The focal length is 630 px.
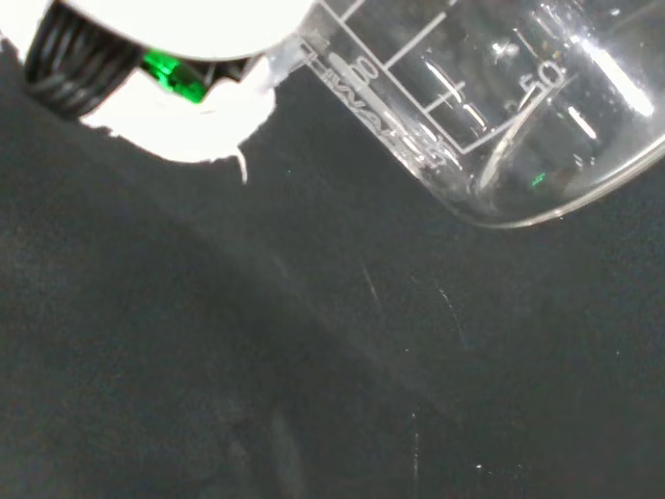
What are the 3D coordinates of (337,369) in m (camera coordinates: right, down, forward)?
(0.001, 0.047, 0.248)

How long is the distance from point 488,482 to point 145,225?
6.96 inches

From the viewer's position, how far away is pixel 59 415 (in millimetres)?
207

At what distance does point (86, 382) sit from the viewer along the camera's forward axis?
211mm

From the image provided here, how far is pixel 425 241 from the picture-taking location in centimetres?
26.8

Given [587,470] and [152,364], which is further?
[587,470]

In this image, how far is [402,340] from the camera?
26.0cm

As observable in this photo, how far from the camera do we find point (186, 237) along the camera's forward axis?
22.8cm

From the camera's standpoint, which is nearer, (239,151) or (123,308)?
(123,308)

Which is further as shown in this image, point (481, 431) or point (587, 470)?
point (587, 470)

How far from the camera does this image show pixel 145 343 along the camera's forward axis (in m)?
0.220

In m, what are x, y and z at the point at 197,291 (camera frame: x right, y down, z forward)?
(-0.049, 0.015, 0.228)

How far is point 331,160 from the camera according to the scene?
0.254 m

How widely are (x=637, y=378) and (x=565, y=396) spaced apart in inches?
1.79

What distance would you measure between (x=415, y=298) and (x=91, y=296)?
0.411 ft

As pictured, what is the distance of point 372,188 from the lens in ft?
0.853

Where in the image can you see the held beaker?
(488,105)

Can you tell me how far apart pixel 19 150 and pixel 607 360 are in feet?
0.867
